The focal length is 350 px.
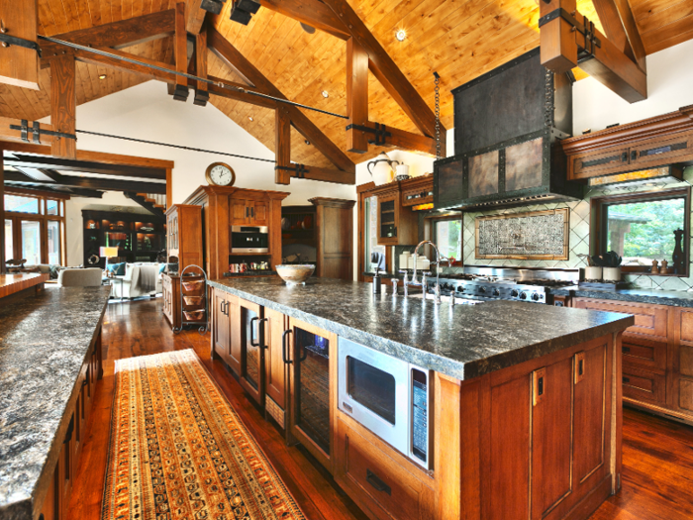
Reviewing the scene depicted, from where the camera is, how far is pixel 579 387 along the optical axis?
147cm

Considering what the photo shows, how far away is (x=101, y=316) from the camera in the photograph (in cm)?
199

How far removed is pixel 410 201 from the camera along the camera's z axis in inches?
205

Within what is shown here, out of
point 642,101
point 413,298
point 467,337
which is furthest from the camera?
point 642,101

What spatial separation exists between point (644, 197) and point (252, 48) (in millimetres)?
5993

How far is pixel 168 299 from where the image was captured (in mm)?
5898

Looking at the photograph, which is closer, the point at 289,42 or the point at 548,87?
the point at 548,87

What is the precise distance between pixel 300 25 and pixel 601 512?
19.6ft

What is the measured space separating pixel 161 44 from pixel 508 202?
22.0 ft

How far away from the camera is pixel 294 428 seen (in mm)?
2072

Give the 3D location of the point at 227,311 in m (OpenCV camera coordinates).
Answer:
(-1.09, 0.47, 3.20)

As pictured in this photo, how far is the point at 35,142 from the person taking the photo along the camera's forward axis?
14.2ft

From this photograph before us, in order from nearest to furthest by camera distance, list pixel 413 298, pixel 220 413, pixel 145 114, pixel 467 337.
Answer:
pixel 467 337 < pixel 413 298 < pixel 220 413 < pixel 145 114

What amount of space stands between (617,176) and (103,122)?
26.9ft

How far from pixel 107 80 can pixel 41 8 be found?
2.26m

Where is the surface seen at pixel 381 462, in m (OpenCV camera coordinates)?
(0.14, 0.78, 1.35)

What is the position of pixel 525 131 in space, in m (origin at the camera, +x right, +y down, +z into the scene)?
(1.80, -1.30, 3.53)

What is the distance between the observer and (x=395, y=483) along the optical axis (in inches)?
50.8

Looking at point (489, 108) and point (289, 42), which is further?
point (289, 42)

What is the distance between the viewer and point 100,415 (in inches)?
102

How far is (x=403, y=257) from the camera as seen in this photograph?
4.66 m

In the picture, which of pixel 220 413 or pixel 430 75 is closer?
pixel 220 413

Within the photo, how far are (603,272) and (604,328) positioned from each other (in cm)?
216
